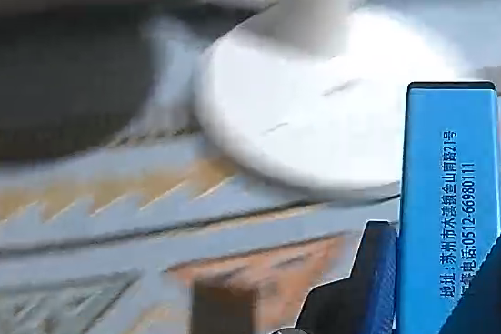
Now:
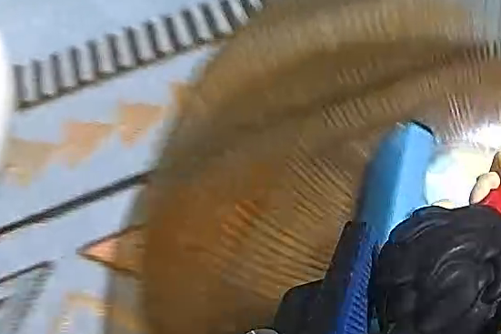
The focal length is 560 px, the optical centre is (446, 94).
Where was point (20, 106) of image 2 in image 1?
hidden
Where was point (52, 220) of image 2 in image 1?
out of view
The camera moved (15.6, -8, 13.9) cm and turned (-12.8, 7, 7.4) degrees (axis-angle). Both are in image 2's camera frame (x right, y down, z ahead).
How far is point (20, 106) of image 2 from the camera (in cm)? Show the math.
Same point in image 1: hidden, so can't triangulate
Depth ≈ 20.2 cm
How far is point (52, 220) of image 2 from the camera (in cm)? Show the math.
Same point in image 1: out of view, so can't triangulate
Depth ≈ 17.7 cm
